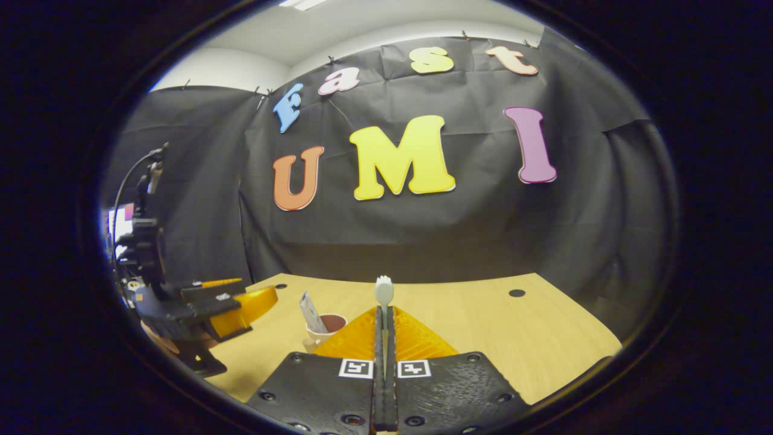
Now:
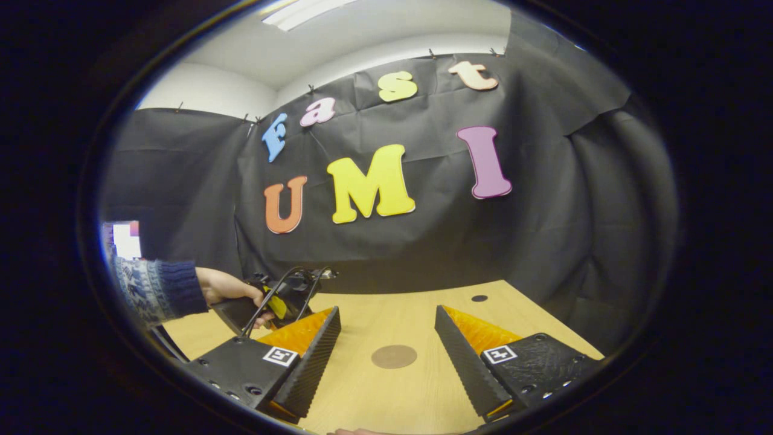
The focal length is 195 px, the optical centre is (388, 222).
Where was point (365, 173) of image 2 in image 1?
[396, 143]
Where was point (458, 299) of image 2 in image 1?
[494, 293]
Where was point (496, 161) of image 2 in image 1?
[542, 146]
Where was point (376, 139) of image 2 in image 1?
[409, 109]
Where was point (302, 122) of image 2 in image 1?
[320, 90]
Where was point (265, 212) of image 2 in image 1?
[273, 186]
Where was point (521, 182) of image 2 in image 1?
[562, 172]
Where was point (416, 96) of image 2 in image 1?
[453, 71]
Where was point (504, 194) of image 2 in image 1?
[549, 181]
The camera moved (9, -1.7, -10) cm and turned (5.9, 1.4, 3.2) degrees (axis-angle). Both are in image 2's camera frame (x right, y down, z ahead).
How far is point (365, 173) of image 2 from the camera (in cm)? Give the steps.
Match in image 1: (396, 143)
Lens distortion: too large to triangulate
Depth by eye ≈ 77.0 cm
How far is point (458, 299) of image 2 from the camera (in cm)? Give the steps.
Match in image 1: (494, 293)
Lens distortion: too large to triangulate
Depth by eye ≈ 56.1 cm
